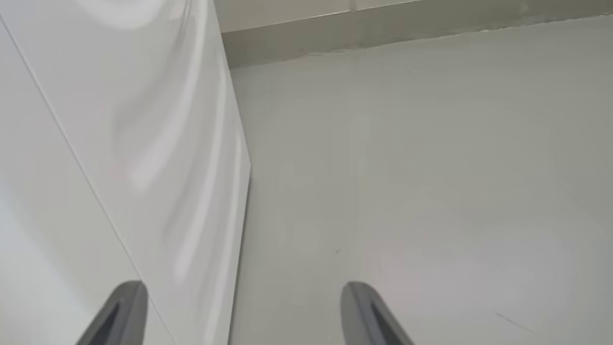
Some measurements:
Q1. Work out how far the spot at pixel x=504, y=258 is from the camera's viewpoint. Use millimetres.
A1. 574mm

Q2. Is the spot at pixel x=395, y=172 nearer to the point the photo was taken from than the spot at pixel x=607, y=331? (yes/no)
A2. no

Q3. How far away does the spot at pixel x=563, y=206 sit from the point where this was shot (millimetres)?
A3. 627mm

